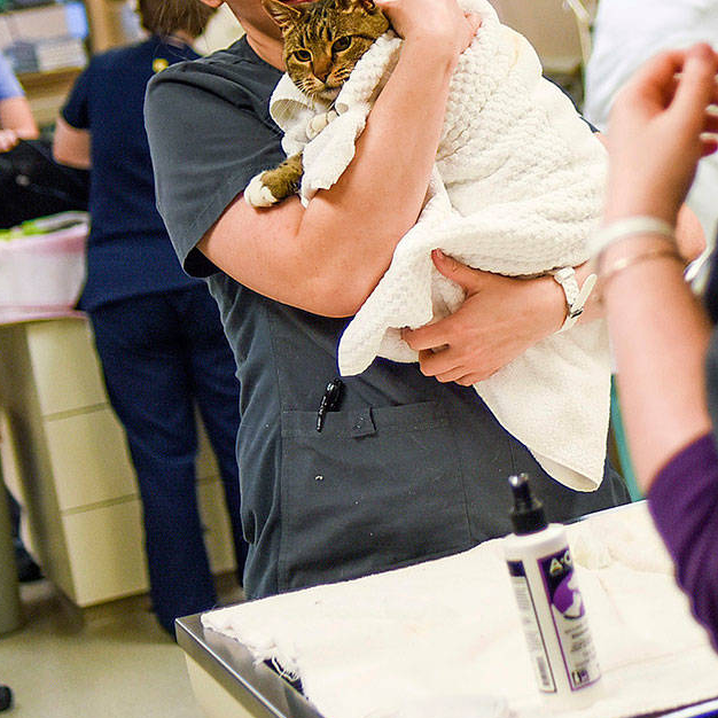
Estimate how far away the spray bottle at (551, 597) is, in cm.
111.1
